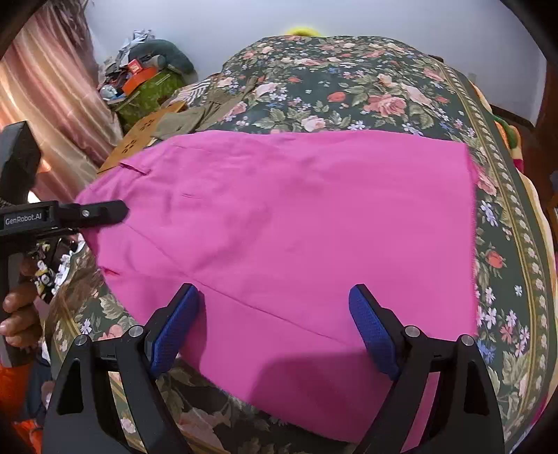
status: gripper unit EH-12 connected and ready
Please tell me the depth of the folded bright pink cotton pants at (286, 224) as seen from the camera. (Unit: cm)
14.9
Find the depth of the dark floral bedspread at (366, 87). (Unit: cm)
25.1
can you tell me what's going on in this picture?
a bright pink piece of fabric lies on a dark flowery cover, with a black gripper holding its left edge and another pair of black fingers reaching in from the bottom.
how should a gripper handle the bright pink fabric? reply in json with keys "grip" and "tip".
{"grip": "gentle pinch on an edge or corner", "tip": "move slowly and avoid catching the cover underneath"}
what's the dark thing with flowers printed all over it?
it's a floral fabric cover spread out flat, like a bedspread.
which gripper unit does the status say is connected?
unit EH-12
